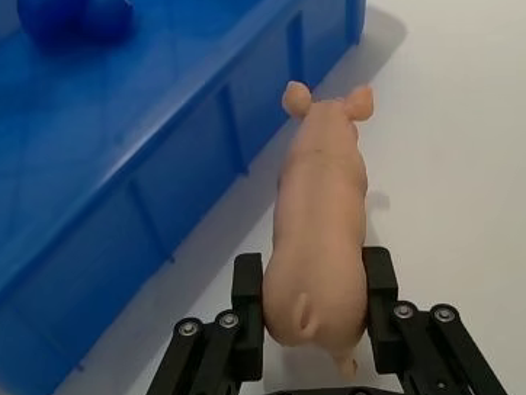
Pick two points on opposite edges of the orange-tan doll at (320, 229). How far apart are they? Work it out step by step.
True size ≈ 2.7 cm
Edge pixels: (274, 226), (367, 232)
Size in the image = √((367 - 274)² + (232 - 226)²) = 93 px
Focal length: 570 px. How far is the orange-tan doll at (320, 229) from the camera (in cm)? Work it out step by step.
Depth = focal length × true size / size in the image = 570 × 2.7 / 93 = 16.5 cm
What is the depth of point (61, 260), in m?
0.158
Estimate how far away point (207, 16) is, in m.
0.308
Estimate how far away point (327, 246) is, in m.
0.161
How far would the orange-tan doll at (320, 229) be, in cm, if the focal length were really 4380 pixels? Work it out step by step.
Depth = focal length × true size / size in the image = 4380 × 2.7 / 93 = 127.2 cm
